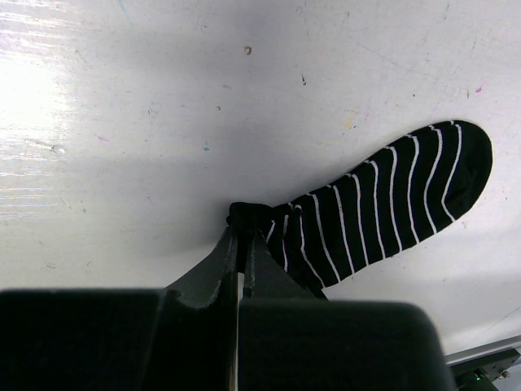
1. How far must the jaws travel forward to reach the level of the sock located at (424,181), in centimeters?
Something like 3.8 centimeters.
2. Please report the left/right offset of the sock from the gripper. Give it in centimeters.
Close to 9.6 centimeters to the right.
